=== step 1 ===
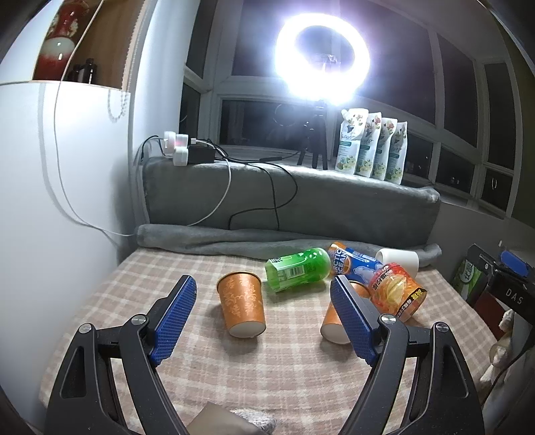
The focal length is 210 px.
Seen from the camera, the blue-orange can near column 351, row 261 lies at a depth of 0.383 m.
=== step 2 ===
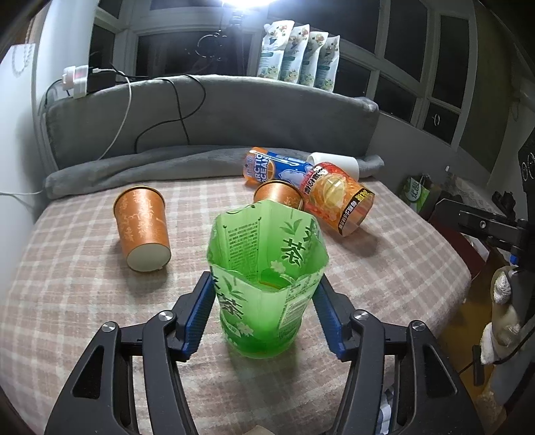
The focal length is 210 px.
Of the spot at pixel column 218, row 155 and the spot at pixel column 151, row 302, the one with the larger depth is the spot at pixel column 218, row 155.
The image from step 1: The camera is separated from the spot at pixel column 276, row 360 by 0.231 m.
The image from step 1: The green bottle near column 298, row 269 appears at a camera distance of 0.356 m.
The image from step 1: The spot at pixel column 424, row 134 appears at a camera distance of 1.032 m.
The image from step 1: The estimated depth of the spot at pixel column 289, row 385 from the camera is 0.195 m.
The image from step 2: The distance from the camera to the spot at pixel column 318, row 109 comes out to 0.410 m.
